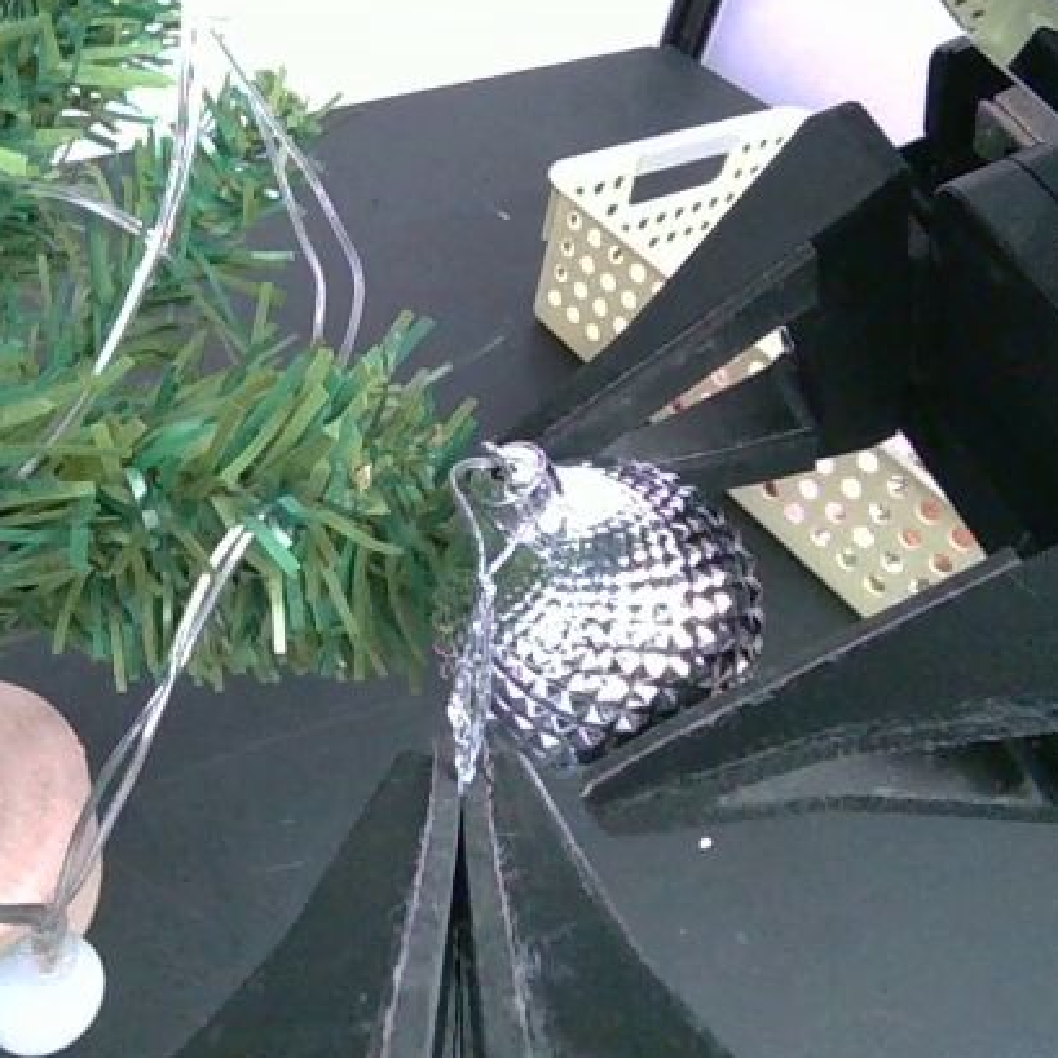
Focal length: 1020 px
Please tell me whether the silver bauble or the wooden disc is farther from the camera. the wooden disc
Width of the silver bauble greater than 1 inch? yep
